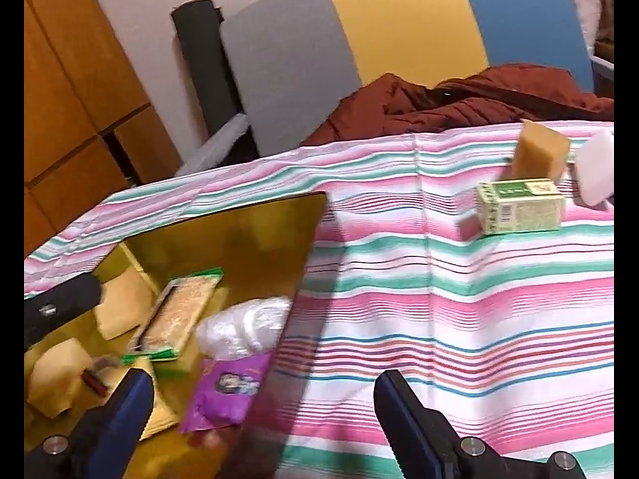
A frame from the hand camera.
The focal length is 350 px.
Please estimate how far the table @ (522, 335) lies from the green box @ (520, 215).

Best guess: 99 mm.

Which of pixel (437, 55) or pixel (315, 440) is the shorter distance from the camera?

Pixel (315, 440) is closer to the camera.

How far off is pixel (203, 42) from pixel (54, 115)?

The distance is about 555 mm.

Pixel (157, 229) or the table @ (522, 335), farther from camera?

Pixel (157, 229) is farther.

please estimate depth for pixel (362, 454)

It's roughly 150 mm from the lens.

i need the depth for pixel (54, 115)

It's 824 mm away.

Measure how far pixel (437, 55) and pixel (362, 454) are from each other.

Estimated: 972 mm.

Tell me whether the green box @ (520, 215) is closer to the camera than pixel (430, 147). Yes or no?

yes

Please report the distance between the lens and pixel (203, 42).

1032 mm or so.

